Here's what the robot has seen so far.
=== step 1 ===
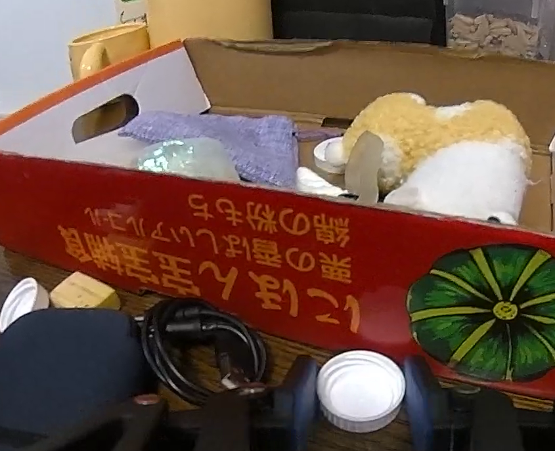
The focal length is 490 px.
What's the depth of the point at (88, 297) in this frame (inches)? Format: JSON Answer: {"result_in": 8.3}
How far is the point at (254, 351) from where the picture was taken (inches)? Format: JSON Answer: {"result_in": 6.9}
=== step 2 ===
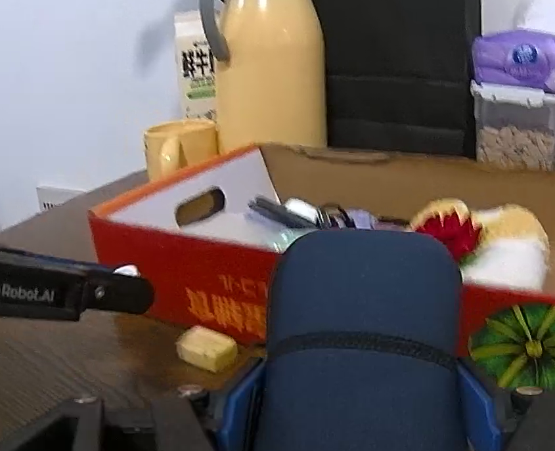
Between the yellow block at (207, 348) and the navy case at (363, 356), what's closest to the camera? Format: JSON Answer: {"result": "navy case"}
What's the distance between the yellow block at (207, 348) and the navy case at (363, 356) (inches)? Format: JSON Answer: {"result_in": 6.7}
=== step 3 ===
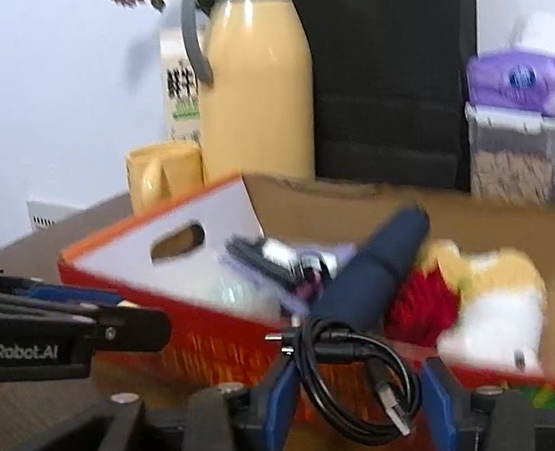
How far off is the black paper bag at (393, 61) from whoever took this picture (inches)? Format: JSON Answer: {"result_in": 22.4}
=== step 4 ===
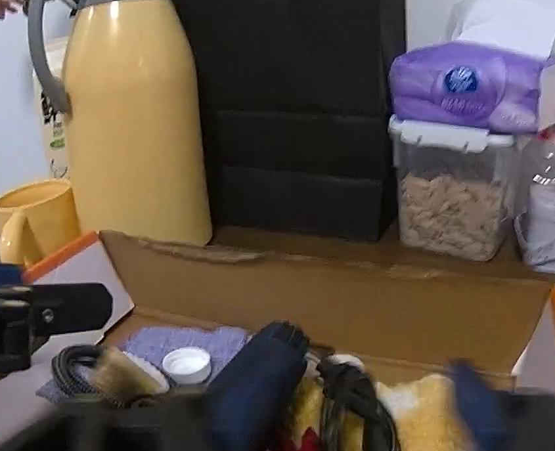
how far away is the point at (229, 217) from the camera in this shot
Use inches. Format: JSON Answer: {"result_in": 22.0}
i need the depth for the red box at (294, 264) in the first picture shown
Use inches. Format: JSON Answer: {"result_in": 6.4}
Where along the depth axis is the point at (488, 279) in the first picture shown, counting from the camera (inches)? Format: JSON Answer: {"result_in": 5.2}
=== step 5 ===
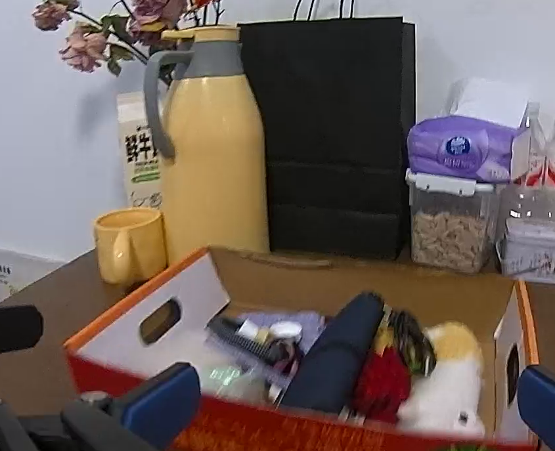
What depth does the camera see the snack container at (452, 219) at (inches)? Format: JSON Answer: {"result_in": 23.1}
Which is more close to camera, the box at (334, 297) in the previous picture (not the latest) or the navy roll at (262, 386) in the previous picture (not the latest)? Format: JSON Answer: {"result": "navy roll"}
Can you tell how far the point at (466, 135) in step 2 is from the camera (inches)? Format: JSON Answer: {"result_in": 22.7}
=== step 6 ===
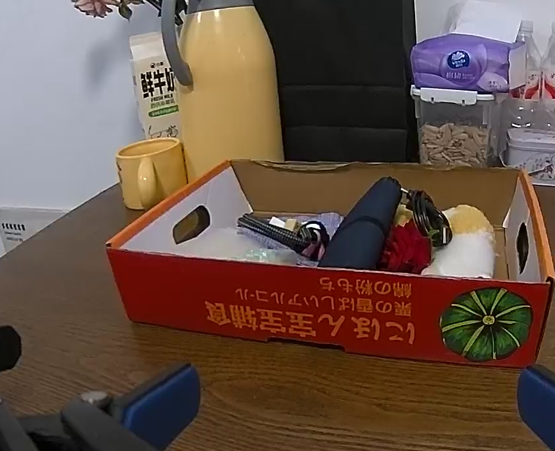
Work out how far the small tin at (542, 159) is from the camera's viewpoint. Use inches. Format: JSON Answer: {"result_in": 22.8}
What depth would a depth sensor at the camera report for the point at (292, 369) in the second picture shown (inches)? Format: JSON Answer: {"result_in": 4.7}
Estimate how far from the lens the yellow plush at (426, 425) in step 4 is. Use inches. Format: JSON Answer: {"result_in": 6.9}
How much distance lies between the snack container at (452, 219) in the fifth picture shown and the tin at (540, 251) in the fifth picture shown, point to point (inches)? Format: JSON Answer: {"result_in": 4.8}
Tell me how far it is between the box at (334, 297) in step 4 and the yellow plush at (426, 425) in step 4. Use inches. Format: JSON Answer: {"result_in": 5.1}
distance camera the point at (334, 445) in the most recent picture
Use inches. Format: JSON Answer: {"result_in": 10.2}
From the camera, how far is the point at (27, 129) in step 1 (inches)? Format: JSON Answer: {"result_in": 11.1}
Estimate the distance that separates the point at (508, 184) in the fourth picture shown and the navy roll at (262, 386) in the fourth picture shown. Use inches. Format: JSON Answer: {"result_in": 12.7}
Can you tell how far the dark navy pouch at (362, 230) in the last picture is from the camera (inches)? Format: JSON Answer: {"result_in": 13.7}
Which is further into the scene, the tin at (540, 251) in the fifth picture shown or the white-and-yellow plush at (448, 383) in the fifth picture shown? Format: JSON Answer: {"result": "tin"}
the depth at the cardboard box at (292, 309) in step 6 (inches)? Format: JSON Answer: {"result_in": 13.0}
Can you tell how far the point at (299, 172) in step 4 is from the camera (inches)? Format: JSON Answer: {"result_in": 19.7}
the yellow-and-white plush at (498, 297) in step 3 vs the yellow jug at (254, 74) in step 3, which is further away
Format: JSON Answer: {"result": "yellow jug"}
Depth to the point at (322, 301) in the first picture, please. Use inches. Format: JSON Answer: {"result_in": 6.6}
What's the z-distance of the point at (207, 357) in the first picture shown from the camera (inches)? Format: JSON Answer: {"result_in": 7.4}
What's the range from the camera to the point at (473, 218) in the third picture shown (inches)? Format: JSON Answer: {"result_in": 14.8}
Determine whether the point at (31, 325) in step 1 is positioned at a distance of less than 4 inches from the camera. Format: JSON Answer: {"result": false}
